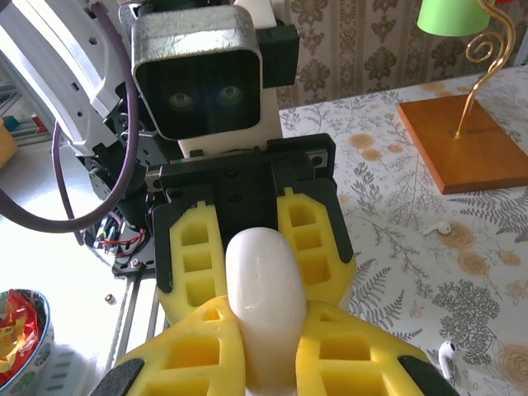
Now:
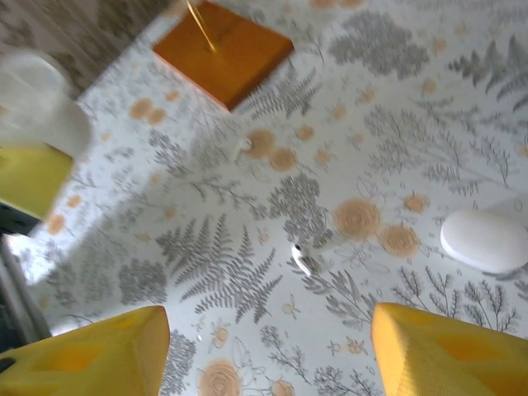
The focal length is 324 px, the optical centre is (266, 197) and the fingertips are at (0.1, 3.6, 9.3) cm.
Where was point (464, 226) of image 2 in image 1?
out of view
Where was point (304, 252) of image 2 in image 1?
[453, 356]
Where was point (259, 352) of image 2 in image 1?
out of view
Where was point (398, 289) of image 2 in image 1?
out of view
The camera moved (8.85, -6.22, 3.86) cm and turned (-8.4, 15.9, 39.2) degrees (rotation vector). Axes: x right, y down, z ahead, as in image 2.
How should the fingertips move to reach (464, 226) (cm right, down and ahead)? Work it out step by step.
Same point in image 1: out of view, so can't triangulate
Depth ≈ 24.7 cm
Right of the camera ≈ 15.3 cm
Down from the camera ≈ 2.2 cm
From the fingertips = (right, down, depth) − fingertips = (15.3, 2.2, 24.7) − (0.1, 3.6, 9.3) = (15.2, -1.4, 15.4) cm
Would the fingertips close on that exact spot? no
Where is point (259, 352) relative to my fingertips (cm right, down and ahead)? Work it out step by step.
Same point in image 1: out of view, so can't triangulate
Depth ≈ 28.4 cm
Right of the camera = (x − centre x) × depth ÷ focal length = (259 − 266) × 28.4 ÷ 324 = -0.6 cm
Down from the camera = (y − centre y) × depth ÷ focal length = (352 − 197) × 28.4 ÷ 324 = 13.6 cm
From the fingertips = (right, down, depth) − fingertips = (-0.6, 13.6, 28.4) − (0.1, 3.6, 9.3) = (-0.7, 10.0, 19.1) cm
Would the fingertips close on that exact spot? no
